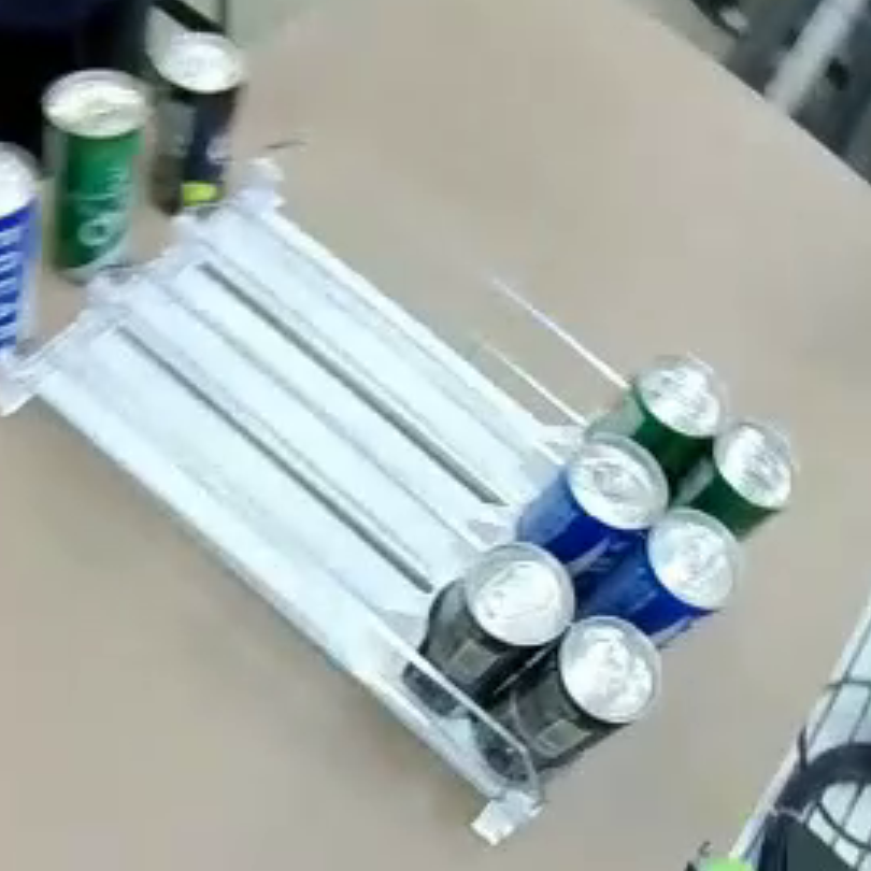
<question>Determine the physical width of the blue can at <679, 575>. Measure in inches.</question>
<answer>1.8</answer>
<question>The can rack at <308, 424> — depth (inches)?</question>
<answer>26.9</answer>
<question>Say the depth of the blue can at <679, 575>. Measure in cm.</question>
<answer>53.1</answer>
